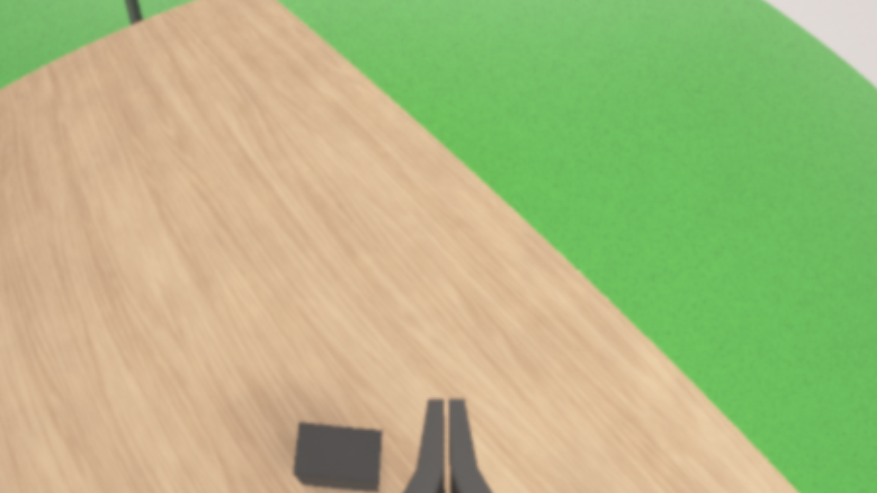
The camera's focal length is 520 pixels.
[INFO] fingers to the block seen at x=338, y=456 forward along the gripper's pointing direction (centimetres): 11
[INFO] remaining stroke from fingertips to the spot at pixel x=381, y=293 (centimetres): 25
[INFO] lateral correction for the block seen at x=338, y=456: left
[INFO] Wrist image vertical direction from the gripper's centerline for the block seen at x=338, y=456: down
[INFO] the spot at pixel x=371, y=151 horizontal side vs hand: left
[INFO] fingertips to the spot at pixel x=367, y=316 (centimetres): 25
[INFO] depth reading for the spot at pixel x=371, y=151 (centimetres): 47
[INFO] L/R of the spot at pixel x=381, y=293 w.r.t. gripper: left
